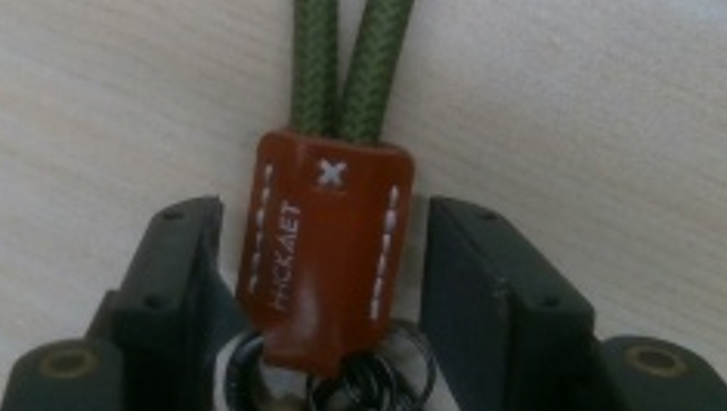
(1) How far does the camera sit from the surface at (x=29, y=378) (millimetres)? Digits only.
Solution: 61
(2) Where along the depth axis is the surface at (x=515, y=267), counting from the camera (millimetres)? Digits only.
Solution: 81
(3) What's the depth of the surface at (x=4, y=122) in this frame (millimetres)? Digits only.
Solution: 114
